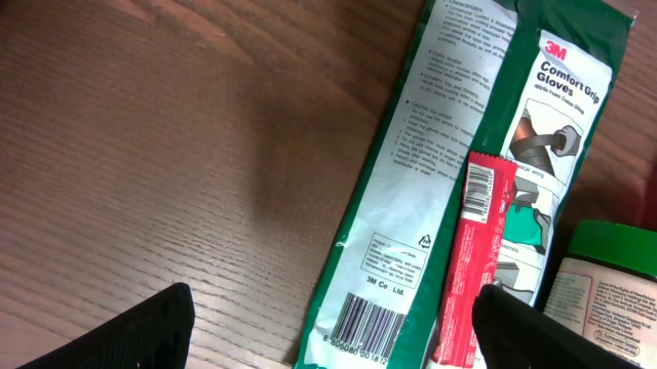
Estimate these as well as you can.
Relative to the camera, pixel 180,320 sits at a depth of 3.5 inches.
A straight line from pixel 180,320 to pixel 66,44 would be 7.0 inches long.
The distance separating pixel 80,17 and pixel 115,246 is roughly 5.0 inches.
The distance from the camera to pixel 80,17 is 7.1 inches.
